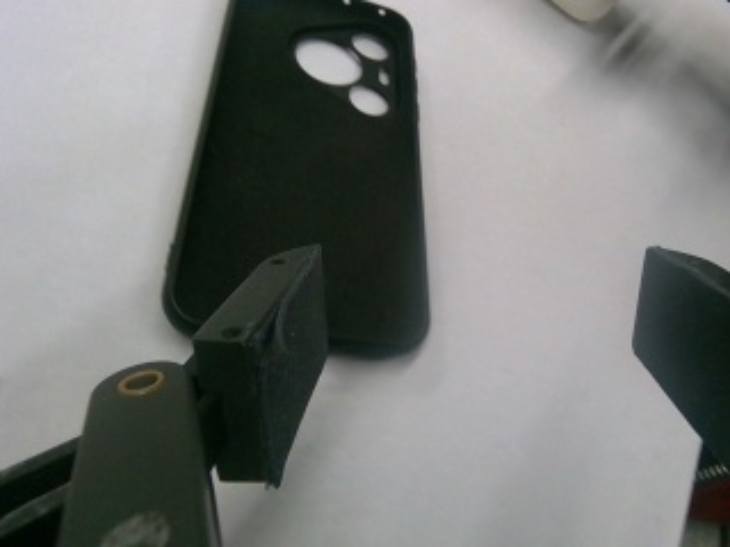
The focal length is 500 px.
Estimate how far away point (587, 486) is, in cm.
16.7
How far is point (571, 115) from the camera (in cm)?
27.1
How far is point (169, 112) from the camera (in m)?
0.173
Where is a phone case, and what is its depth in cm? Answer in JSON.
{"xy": [304, 176], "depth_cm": 17.9}
